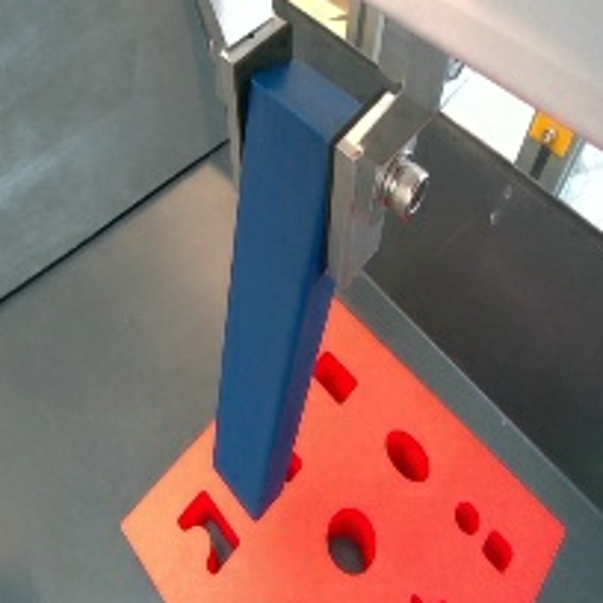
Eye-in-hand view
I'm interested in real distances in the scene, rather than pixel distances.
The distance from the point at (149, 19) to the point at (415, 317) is 40 cm.
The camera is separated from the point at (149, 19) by 54 cm.
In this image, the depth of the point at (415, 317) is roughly 48 cm.
